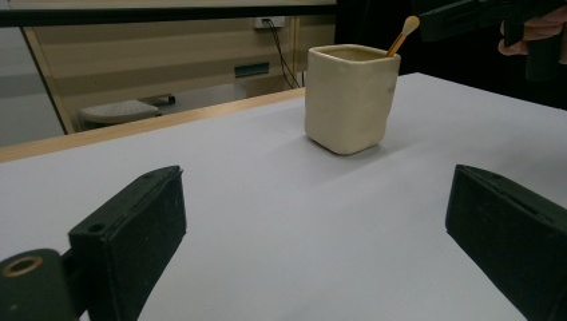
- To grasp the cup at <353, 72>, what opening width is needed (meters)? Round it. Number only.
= 0.09
